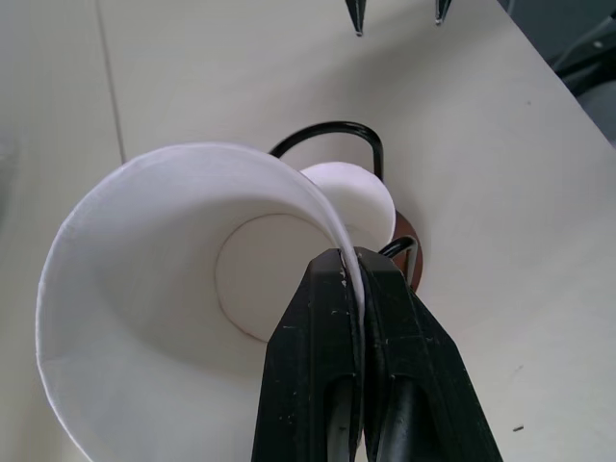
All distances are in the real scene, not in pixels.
Q: need distance point 500,223 to point 477,236
A: 1.9 centimetres
Q: need distance point 244,310 to point 416,340
A: 9.7 centimetres
Q: need distance point 368,289 to point 93,205
A: 6.2 centimetres
Q: Range to point 477,236?
A: 27.6 centimetres
Q: is point 244,310 closer than 20 centimetres to the camera
True or false?
A: true
Q: Find the depth of point 93,205.
A: 8.4 centimetres
Q: Find the distance between point 416,340 and the camera.
A: 6.3 centimetres
